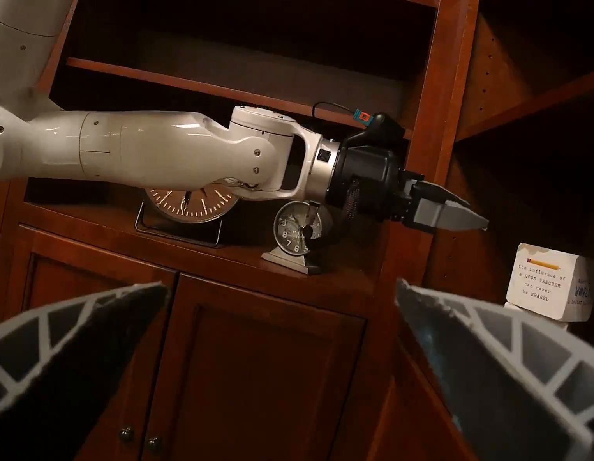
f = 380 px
> What distance separates the surface at x=582, y=248 from the camera?
A) 63 cm
B) 36 cm
C) 20 cm
D) 113 cm
A
> From the camera's viewpoint, is the surface at x=64, y=347 closer in than the surface at x=277, y=151?
A) Yes
B) No
A
> What is the direct line distance between the surface at x=582, y=248 and the surface at x=64, y=347?
A) 79 cm
B) 301 cm
C) 193 cm
D) 123 cm
A
